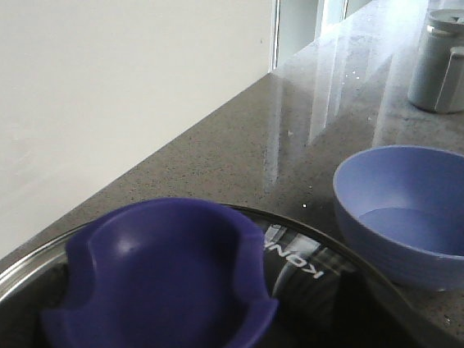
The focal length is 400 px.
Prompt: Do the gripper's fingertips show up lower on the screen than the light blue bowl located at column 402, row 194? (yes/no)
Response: Yes.

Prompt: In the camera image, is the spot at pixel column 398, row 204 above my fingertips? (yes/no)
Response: Yes.

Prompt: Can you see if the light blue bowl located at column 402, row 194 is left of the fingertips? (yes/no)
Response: No.

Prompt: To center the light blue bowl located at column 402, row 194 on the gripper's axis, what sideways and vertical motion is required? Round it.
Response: Shift 8 in right and 3 in down.

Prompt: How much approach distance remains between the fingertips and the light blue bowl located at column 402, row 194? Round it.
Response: Around 10 in to go.

